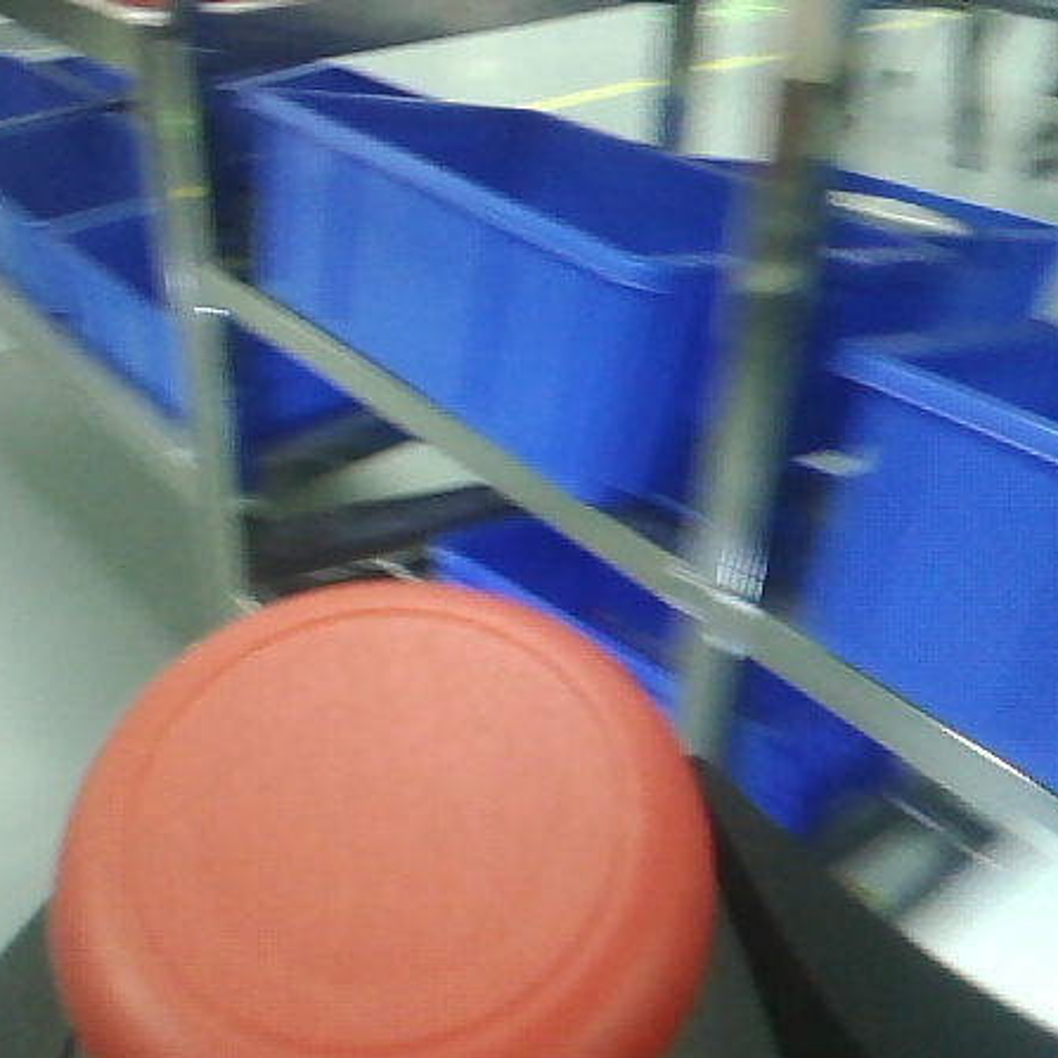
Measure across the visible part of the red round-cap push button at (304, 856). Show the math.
Physical size ≈ 4.6 cm
Edges: (60, 856), (713, 856)
Size in the image = 713 − 60 = 653 px
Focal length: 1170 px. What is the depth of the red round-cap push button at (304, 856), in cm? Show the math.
Depth = focal length × physical size / size in the image = 1170 × 4.6 / 653 = 8.2 cm
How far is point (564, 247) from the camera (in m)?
0.749
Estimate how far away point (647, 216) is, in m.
1.133
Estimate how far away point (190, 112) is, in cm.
110.2
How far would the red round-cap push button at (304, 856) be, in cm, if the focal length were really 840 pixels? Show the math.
Depth = focal length × physical size / size in the image = 840 × 4.6 / 653 = 5.9 cm
